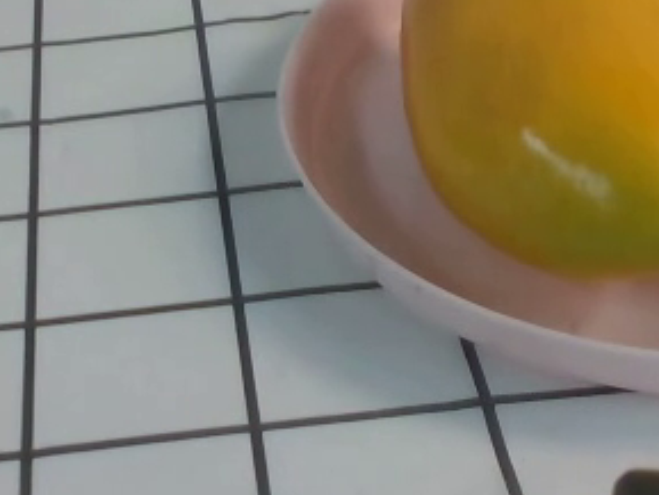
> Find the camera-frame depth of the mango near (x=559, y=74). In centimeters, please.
Close to 28.6 centimeters.
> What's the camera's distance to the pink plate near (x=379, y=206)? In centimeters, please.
It's about 33.8 centimeters away.
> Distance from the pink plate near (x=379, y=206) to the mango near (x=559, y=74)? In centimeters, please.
approx 6.7 centimeters
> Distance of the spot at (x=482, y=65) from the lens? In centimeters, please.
It's roughly 29.5 centimeters from the lens.
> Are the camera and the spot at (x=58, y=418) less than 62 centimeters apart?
Yes
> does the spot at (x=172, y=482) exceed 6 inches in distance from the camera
Yes
